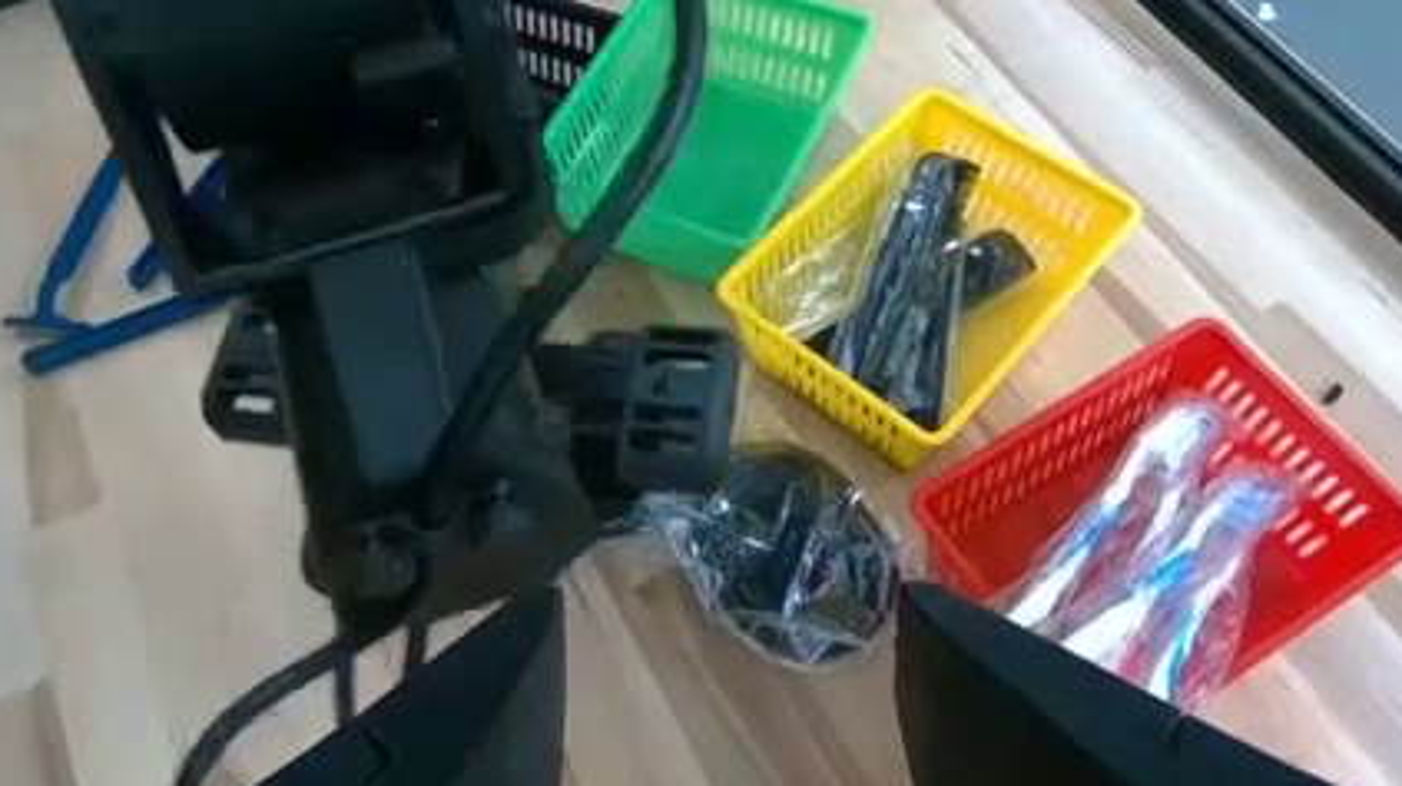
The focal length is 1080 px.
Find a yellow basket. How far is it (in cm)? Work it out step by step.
Position in the image: (939, 260)
Endpoints: (806, 396), (1026, 140)
Span in the image = sqrt((1026 - 806)**2 + (396 - 140)**2) = 338 px
Physical span ~ 15.3 cm
Distance = focal length * physical span / span in the image = 1080 * 15.3 / 338 = 48.9 cm
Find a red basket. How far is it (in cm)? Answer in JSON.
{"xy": [1168, 505], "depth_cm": 39.3}
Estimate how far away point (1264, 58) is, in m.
0.540
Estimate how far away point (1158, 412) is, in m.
0.421
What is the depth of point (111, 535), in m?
0.468
